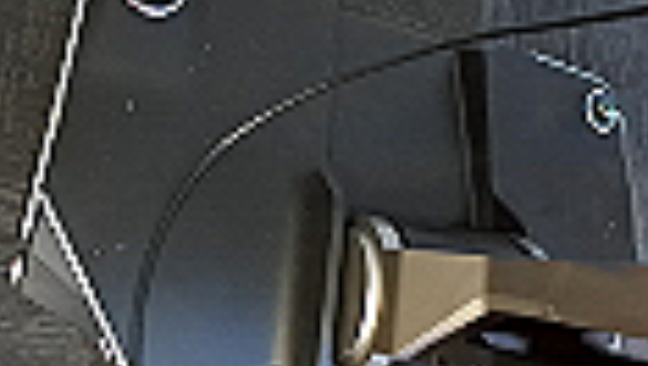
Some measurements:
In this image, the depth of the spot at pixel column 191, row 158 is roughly 419 mm.
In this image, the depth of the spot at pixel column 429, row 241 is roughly 393 mm.
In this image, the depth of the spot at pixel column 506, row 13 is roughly 950 mm.
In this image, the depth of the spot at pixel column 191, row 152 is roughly 420 mm.
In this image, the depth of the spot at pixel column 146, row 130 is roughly 411 mm.
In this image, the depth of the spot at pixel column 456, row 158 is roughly 565 mm.
